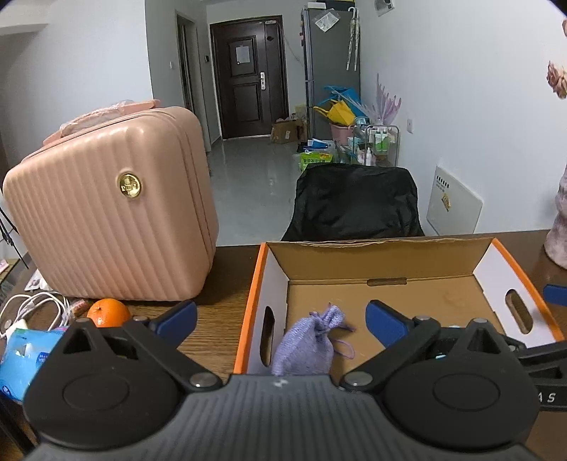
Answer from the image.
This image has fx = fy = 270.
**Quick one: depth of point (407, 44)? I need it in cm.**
121.4

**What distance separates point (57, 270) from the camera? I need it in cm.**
28.7

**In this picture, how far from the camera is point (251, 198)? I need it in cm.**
244.4

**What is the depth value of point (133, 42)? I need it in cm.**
164.1

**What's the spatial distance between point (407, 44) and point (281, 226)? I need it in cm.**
162.7

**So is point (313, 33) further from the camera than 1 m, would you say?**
Yes

